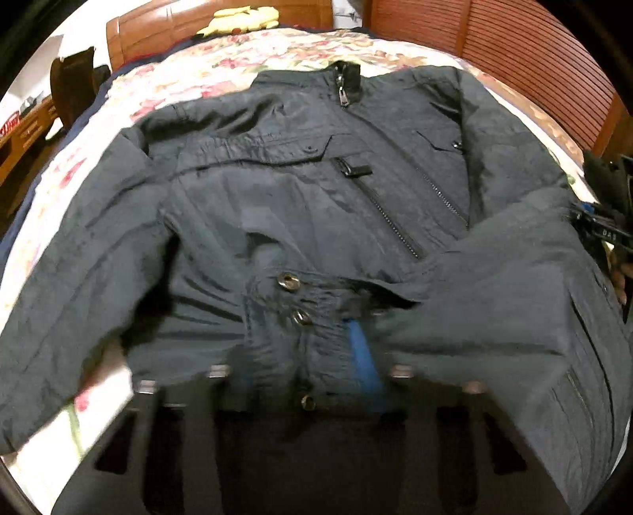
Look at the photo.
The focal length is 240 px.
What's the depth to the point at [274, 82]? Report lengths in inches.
Roughly 10.8 in.
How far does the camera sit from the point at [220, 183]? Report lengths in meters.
Roughly 0.156 m.
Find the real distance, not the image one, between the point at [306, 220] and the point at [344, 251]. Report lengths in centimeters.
Roughly 3.0 cm.
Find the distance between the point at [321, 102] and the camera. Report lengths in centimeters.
Roughly 24.5 cm.
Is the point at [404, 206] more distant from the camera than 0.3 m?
No.
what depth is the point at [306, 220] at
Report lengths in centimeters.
Roughly 14.5 cm.
